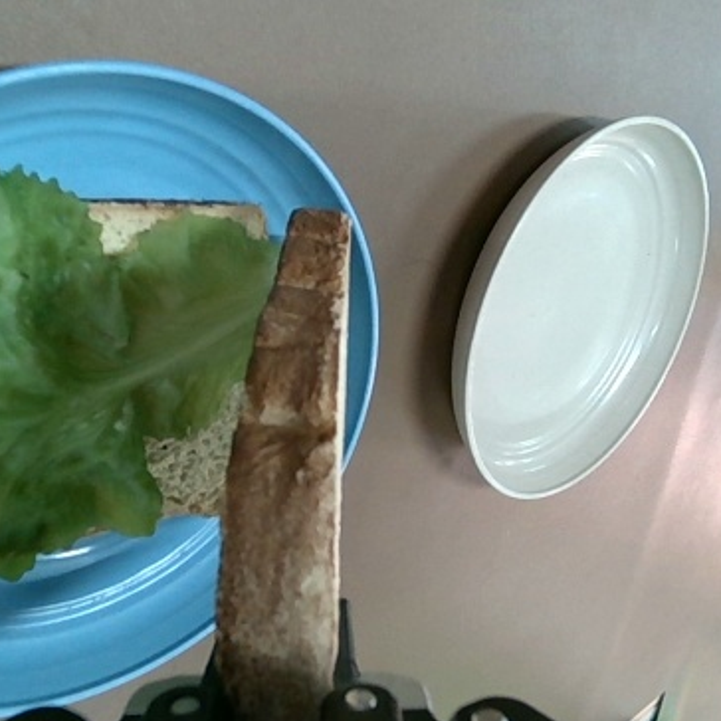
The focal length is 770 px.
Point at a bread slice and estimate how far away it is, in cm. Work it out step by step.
Position in the image: (282, 515)
Opposite edges: (224, 513), (339, 516)
Size in the image = √((339 − 224)² + (516 − 513)²) = 115 px
True size ≈ 1.8 cm
Depth = focal length × true size / size in the image = 770 × 1.8 / 115 = 12.1 cm
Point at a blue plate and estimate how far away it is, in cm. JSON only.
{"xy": [105, 609], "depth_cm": 26.3}
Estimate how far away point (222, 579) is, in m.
0.120
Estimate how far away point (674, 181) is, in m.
0.400
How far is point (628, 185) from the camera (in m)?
0.389
